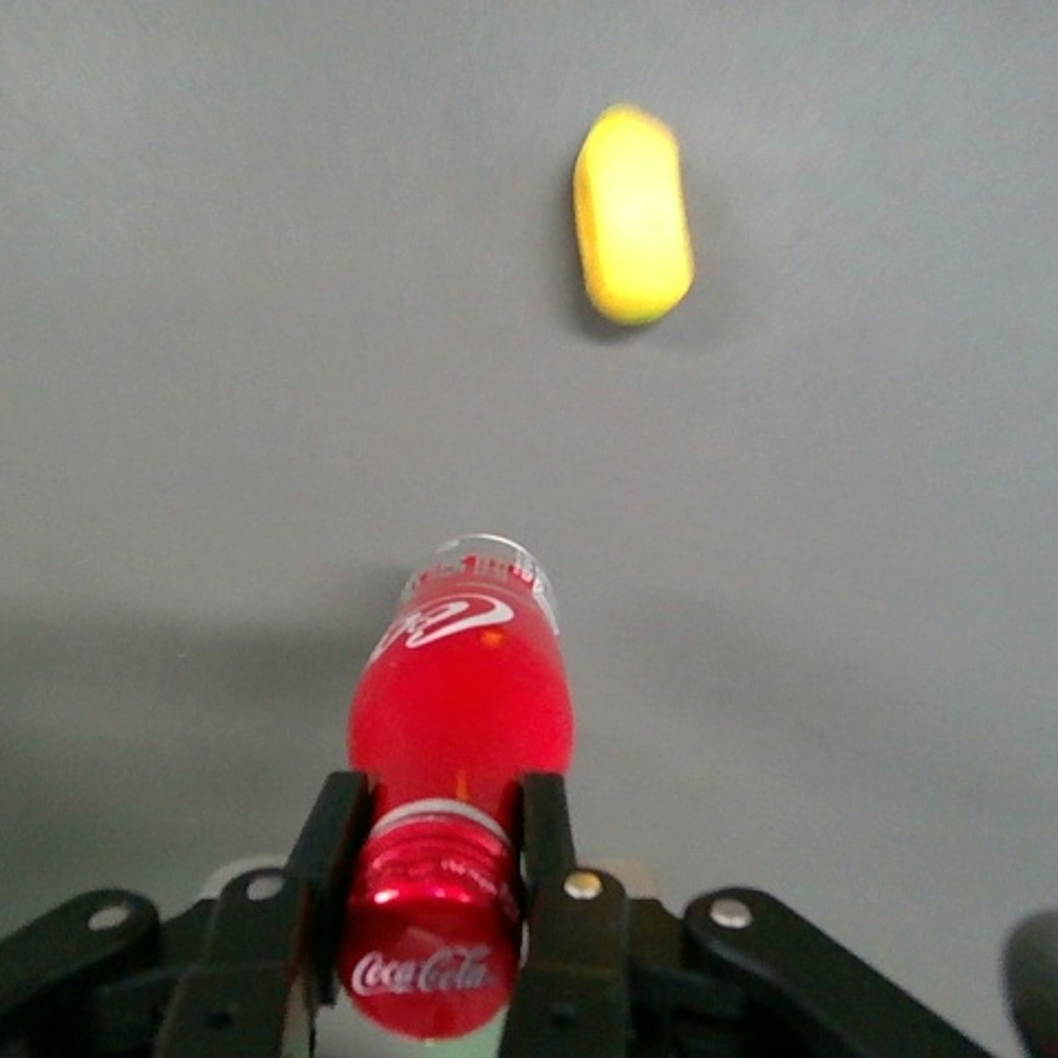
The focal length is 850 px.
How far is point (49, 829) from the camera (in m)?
0.451
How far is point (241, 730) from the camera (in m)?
0.438
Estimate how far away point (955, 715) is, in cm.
43.1
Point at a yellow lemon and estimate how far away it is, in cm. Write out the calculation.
Location: (631, 217)
Edge pixels: (615, 107), (645, 325)
Size in pixels = √((645 − 615)² + (325 − 107)²) = 220 px
Actual size ≈ 9.1 cm
Distance = focal length × actual size / size in pixels = 850 × 9.1 / 220 = 35.2 cm
